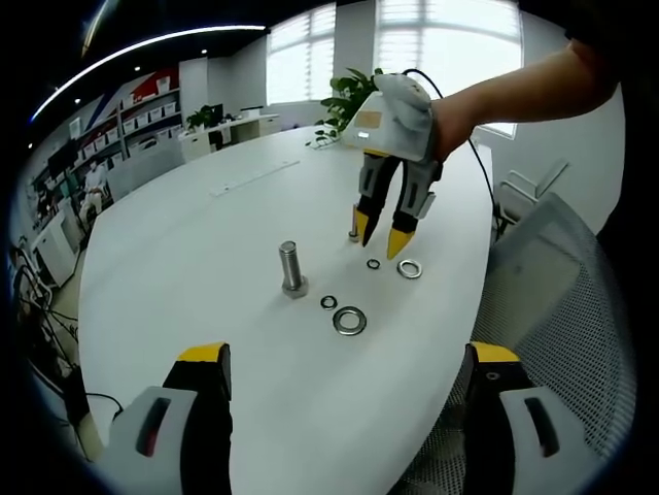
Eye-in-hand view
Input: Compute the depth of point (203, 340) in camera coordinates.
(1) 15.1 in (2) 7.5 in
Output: 2
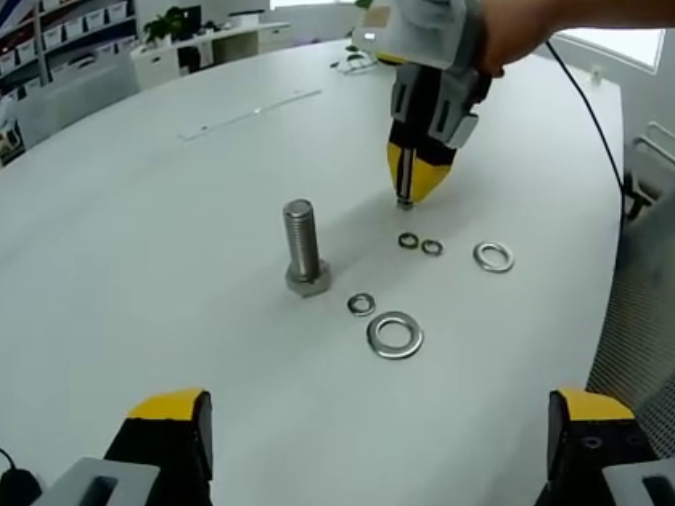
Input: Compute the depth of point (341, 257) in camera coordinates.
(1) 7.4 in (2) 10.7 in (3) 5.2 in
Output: 2
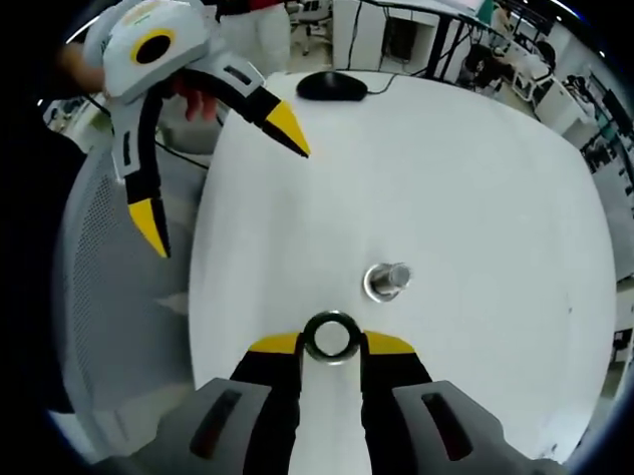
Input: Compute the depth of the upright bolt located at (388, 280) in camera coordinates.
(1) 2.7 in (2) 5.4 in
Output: 2
